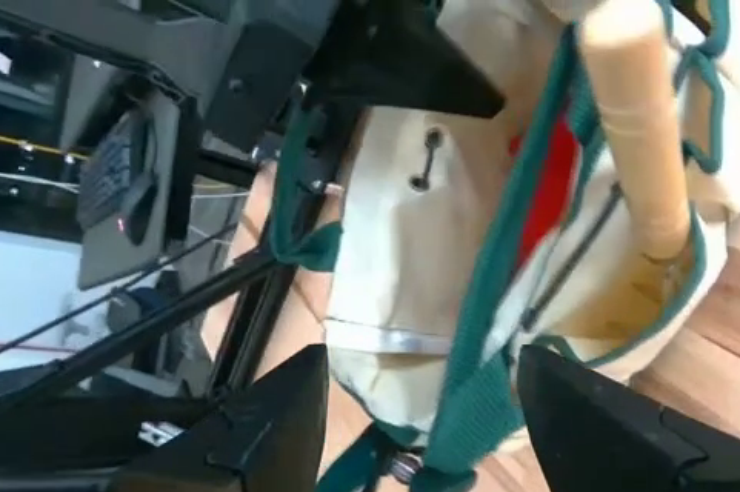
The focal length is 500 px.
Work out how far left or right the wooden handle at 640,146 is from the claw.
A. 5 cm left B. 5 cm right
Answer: B. 5 cm right
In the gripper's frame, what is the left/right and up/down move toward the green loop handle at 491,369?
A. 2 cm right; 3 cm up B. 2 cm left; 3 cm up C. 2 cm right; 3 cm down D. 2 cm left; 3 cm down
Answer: C. 2 cm right; 3 cm down
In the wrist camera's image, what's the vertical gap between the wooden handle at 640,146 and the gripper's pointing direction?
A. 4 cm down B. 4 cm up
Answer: B. 4 cm up
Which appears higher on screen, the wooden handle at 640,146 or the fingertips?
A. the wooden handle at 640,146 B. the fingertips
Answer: A. the wooden handle at 640,146
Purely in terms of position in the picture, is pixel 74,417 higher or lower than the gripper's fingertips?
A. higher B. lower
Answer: B. lower
